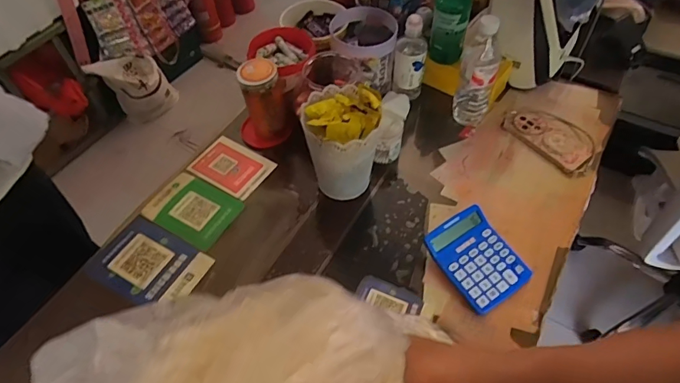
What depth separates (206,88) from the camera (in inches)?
86.08

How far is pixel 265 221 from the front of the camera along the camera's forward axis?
0.834 meters

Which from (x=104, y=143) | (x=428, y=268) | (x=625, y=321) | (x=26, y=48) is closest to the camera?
(x=428, y=268)

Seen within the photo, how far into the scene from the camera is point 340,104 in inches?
29.24

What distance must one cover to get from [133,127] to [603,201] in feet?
6.465

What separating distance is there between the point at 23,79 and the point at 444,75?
1506 millimetres

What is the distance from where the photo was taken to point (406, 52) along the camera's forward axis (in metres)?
0.928

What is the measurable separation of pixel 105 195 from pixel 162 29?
2.726 ft

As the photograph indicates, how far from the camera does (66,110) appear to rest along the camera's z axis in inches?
67.19

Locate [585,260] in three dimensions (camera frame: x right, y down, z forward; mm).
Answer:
(785, 221, 1446)

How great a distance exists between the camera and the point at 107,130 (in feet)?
6.582

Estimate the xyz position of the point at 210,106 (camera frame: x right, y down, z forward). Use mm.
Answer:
(-606, -396, 2116)

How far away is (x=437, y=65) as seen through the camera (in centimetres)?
92.6

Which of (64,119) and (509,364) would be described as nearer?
(509,364)

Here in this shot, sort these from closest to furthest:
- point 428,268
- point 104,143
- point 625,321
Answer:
1. point 428,268
2. point 625,321
3. point 104,143

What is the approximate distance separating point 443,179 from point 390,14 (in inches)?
14.11

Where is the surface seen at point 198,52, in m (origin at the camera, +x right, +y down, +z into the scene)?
(-0.733, -0.718, 2.337)

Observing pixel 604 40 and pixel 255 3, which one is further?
pixel 255 3

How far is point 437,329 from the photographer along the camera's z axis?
640 mm

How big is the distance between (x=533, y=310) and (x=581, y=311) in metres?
0.863

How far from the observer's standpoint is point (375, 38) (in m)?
0.997

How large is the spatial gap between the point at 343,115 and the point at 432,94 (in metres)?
0.344

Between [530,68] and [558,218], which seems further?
[530,68]
